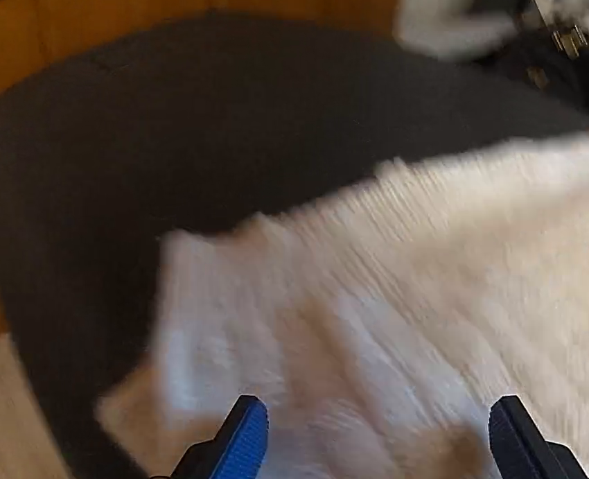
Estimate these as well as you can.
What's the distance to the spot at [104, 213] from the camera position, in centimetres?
Somewhere near 26.9cm.
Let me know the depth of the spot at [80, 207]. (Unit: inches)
It's about 10.9in away.
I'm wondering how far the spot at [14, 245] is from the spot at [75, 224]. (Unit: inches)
Straight line: 2.1in.
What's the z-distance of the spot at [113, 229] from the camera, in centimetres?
About 25.5cm.
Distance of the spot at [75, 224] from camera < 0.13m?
nope
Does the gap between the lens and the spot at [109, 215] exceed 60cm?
nope
